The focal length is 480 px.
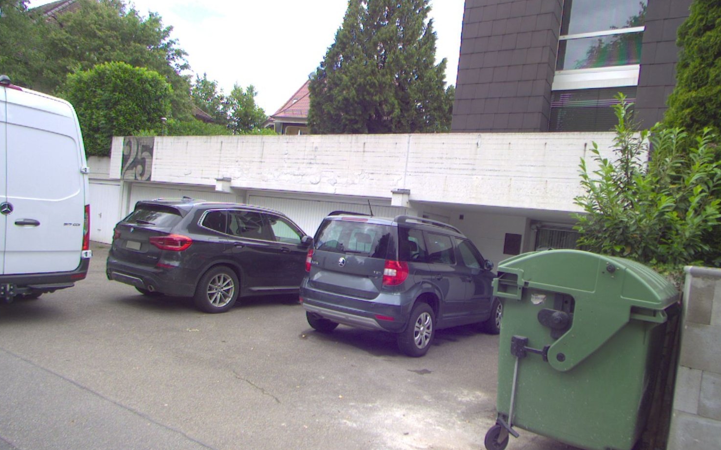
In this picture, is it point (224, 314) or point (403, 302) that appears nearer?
point (403, 302)

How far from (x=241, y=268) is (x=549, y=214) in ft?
18.7

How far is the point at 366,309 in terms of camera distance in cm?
556

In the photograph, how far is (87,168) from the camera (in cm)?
627

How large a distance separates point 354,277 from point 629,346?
11.5 feet

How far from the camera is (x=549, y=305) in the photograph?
3.07m

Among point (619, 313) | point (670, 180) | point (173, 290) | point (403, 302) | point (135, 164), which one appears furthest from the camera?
point (135, 164)

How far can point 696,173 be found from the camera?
4.08 metres

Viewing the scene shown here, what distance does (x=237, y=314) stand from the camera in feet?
24.3

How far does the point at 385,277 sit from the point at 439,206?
17.7 ft

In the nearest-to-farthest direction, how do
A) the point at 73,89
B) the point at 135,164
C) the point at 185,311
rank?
1. the point at 185,311
2. the point at 135,164
3. the point at 73,89

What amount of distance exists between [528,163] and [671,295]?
5819mm

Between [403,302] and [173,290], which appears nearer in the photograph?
[403,302]

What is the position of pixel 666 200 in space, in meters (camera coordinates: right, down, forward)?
(2.67, -0.20, 4.08)

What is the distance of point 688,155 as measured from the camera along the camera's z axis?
14.4 ft

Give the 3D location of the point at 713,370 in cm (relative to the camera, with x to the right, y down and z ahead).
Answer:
(198, 78, 256)

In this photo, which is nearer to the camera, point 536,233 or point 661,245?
point 661,245

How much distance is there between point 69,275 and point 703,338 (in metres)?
6.52

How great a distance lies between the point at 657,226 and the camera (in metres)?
3.97

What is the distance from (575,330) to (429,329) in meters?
3.25

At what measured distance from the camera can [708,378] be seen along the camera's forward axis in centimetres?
256

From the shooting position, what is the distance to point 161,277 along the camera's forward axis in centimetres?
673

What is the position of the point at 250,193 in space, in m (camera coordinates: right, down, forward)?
(-2.99, -0.81, 13.35)
